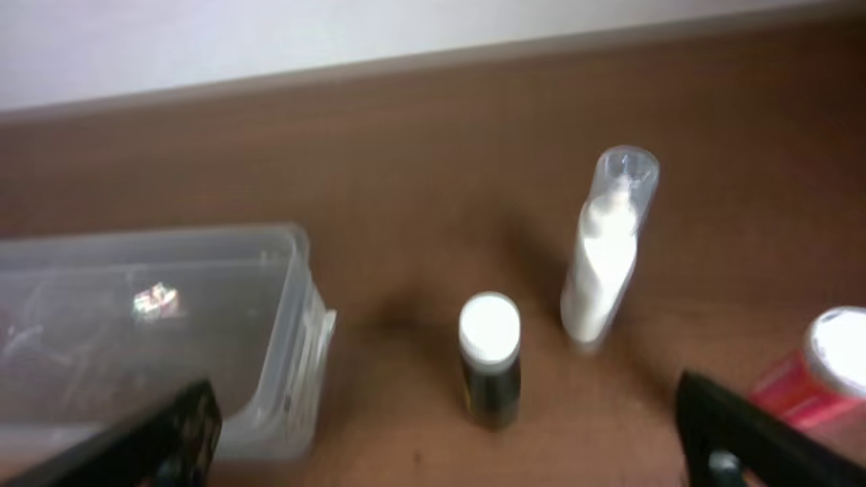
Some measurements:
> Hauling the white lotion bottle near (627, 169) over to the dark bottle near (489, 315), which side of the white lotion bottle near (627, 169) is the trailing side, left or right?
right
> With image x growing to the right, if the target is the white lotion bottle near (627, 169) and the gripper is at the dark bottle near (489, 315), is the error (target x minus gripper x) negative or positive?
positive
> Cutting away the image from the top down, is the dark bottle near (489, 315) gone before the white lotion bottle near (627, 169)?
no
